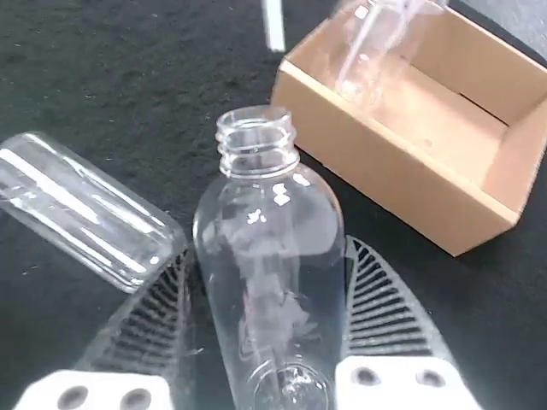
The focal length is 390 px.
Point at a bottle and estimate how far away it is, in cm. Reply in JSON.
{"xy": [268, 228], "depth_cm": 10.6}
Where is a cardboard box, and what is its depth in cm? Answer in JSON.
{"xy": [479, 121], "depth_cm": 30.7}
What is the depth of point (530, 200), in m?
0.279
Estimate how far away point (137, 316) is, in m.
0.096
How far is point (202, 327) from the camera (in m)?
0.181
